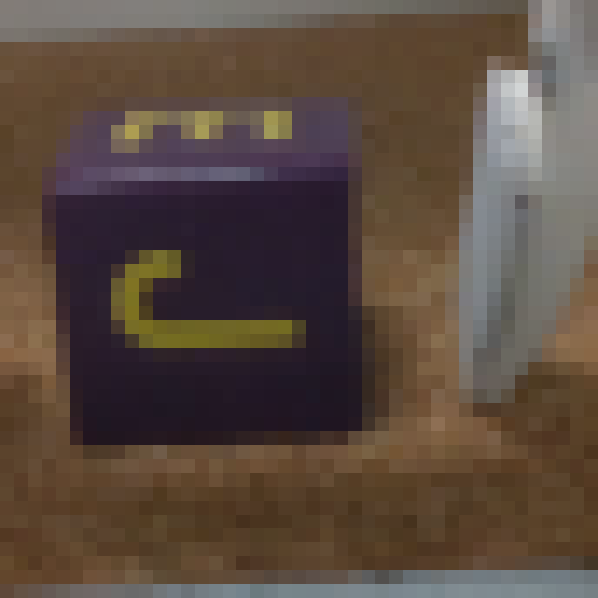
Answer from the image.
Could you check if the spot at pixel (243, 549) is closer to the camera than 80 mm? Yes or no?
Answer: no
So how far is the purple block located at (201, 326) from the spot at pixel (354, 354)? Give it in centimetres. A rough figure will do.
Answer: That's roughly 2 cm.
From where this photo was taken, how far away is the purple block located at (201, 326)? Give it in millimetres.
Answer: Estimated at 161 mm.
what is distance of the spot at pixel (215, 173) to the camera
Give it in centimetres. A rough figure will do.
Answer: I'd say 16 cm.
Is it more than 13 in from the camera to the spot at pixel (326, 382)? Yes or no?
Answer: no
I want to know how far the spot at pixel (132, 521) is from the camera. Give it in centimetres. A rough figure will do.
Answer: 15 cm, roughly.
